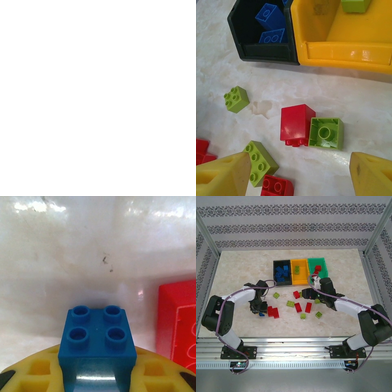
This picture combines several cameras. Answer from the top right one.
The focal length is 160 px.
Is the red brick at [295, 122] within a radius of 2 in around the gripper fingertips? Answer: no
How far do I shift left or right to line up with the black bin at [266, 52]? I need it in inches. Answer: left by 1.9
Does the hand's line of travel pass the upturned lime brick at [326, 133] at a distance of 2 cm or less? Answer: no
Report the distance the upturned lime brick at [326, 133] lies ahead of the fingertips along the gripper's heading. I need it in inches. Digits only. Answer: 3.0
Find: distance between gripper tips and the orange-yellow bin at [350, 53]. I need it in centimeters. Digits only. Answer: 12.3
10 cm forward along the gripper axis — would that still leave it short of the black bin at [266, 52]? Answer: yes
